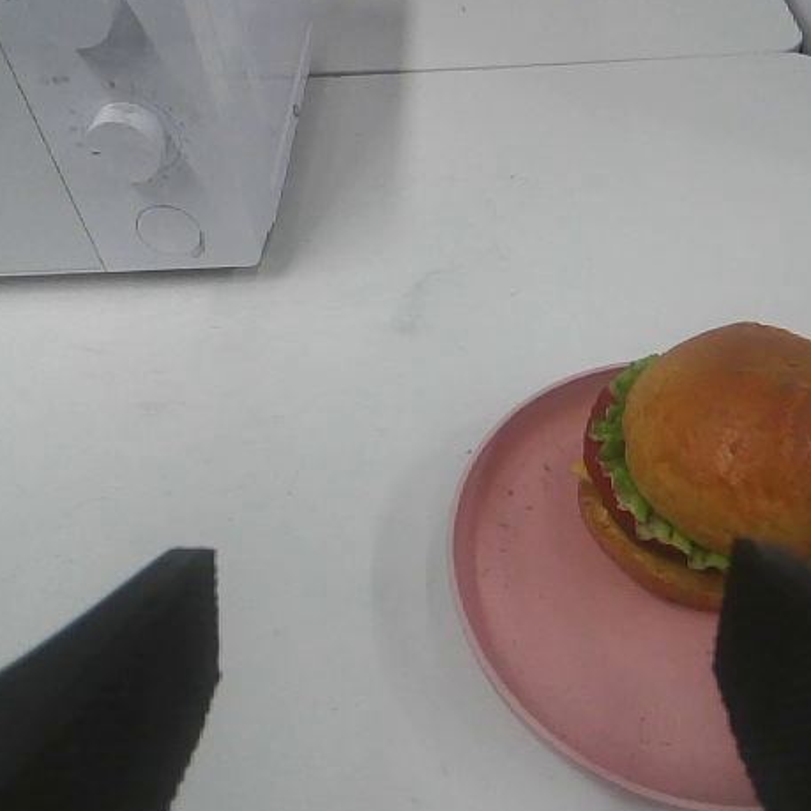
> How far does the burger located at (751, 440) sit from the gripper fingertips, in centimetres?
22.7 centimetres
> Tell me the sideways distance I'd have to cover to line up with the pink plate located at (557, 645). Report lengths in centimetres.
right 4.2 centimetres
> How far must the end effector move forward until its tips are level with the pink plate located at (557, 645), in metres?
0.205 metres
